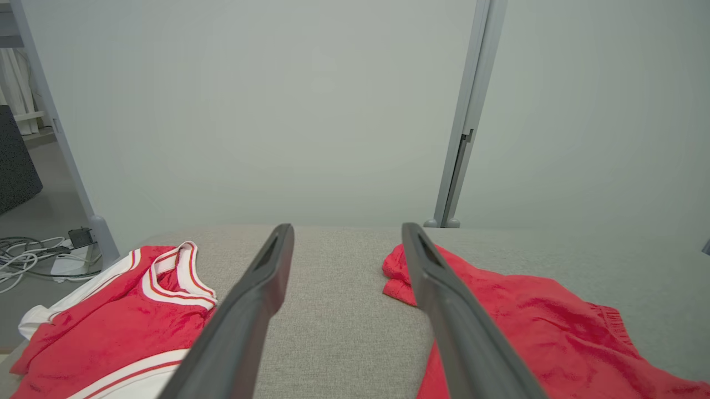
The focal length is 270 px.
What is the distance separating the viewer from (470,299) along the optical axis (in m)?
0.07

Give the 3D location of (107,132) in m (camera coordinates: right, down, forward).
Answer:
(-0.579, -0.141, 0.632)

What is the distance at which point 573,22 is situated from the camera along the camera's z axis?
0.59 metres

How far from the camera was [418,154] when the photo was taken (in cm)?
71.2

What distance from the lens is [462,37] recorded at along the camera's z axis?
1.977 feet

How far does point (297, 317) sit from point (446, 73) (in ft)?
1.96

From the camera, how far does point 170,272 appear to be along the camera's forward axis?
1.138ft

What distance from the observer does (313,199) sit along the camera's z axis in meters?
0.75

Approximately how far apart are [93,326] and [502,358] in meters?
0.35

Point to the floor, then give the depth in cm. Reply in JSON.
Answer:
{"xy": [55, 188], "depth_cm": 138.5}

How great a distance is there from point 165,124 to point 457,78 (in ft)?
2.26

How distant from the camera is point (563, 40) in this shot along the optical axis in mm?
610

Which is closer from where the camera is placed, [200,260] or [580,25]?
[200,260]

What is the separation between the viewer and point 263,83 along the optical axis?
619mm

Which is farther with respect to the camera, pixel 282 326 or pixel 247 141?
pixel 247 141

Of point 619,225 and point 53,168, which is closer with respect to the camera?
point 619,225

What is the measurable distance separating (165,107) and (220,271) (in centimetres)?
47.3

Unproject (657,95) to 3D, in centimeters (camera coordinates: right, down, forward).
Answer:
(77.3, -24.5, 65.9)
